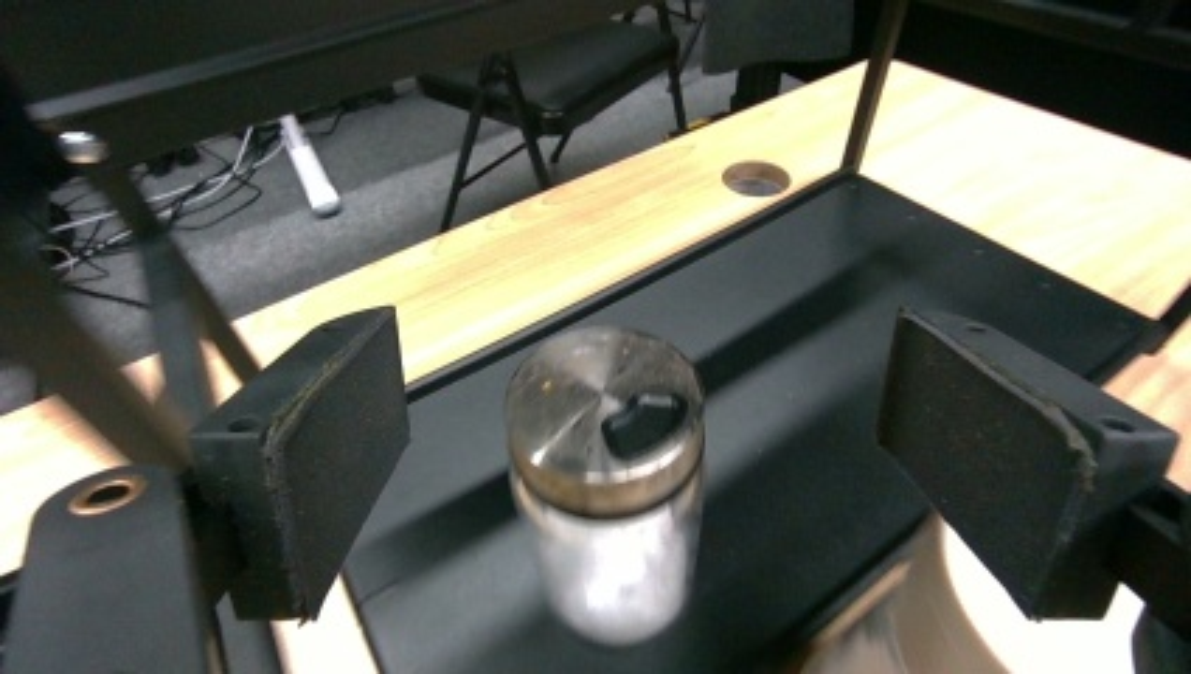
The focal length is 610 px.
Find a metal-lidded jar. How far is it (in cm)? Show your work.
Position in the image: (605, 394)
Edge pixels: (512, 487), (700, 487)
Apparent size = 700 − 512 = 188 px
Actual size ≈ 4.9 cm
Depth = focal length × actual size ÷ apparent size = 610 × 4.9 ÷ 188 = 15.9 cm
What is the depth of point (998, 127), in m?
0.453
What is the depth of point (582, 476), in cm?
14.4
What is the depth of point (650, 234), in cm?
37.9
